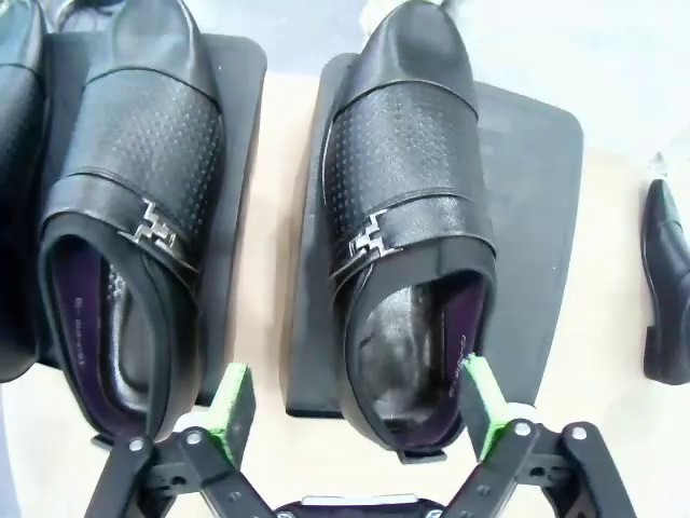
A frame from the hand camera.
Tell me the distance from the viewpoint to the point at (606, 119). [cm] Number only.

41

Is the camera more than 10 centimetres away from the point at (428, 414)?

yes

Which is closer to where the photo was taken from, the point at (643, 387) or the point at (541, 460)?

point at (541, 460)

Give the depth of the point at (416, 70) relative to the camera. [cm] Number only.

20

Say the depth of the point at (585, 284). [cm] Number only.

38

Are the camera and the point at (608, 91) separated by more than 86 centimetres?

no

